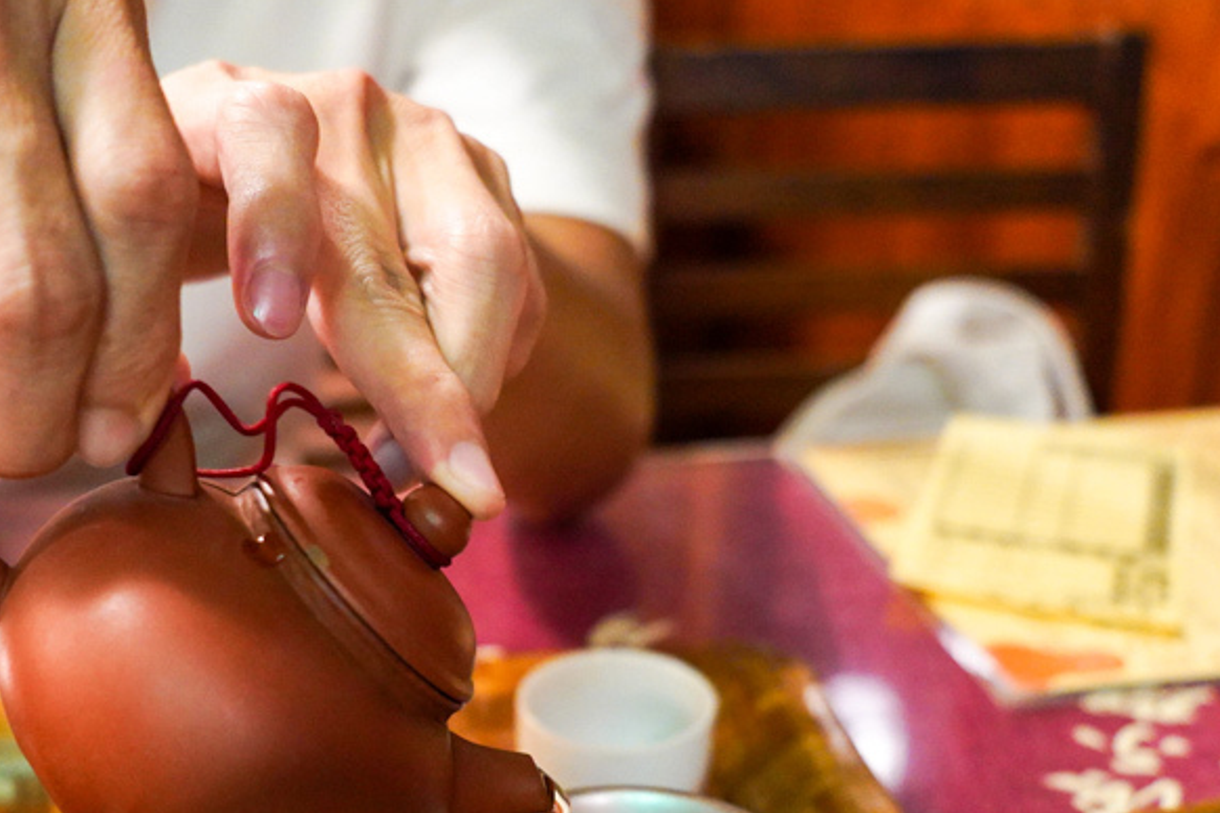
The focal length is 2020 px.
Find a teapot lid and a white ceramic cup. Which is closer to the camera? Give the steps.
Teapot lid: at (384, 566), depth ≈ 37.8 cm
White ceramic cup: at (617, 719), depth ≈ 59.6 cm
Depths: 37.8 < 59.6
Closer to the camera: teapot lid
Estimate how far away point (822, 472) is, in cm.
81.1
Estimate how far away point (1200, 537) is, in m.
0.738
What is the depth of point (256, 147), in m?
0.421
